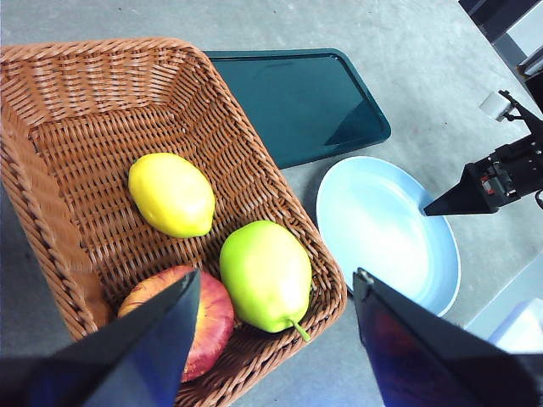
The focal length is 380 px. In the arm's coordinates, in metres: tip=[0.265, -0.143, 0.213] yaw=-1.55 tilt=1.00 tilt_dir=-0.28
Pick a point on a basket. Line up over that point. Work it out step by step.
Basket: at (255, 181)
Where the gripper would land: (166, 374)
Gap right in the picture ≈ 0.048 m
Gap up in the picture ≈ 0.158 m
Picture right, in the arm's axes = (cos(yaw), sin(yaw)) = (cos(-1.55), sin(-1.55)) = (0.021, -1.000)
Picture up, in the arm's axes = (-sin(yaw), cos(yaw)) = (1.000, 0.021)
Move = gap right × picture right + gap up × picture up = 0.048 × (0.021, -1.000) + 0.158 × (1.000, 0.021) = (0.159, -0.045) m
Goal = tip + move = (0.265, -0.143) + (0.159, -0.045) = (0.424, -0.188) m
Distance to move = √(0.159² + (-0.045)²) = 0.165 m
Lined up before the move (within 0.02 m)? 0.165 ≥ 0.02, so no
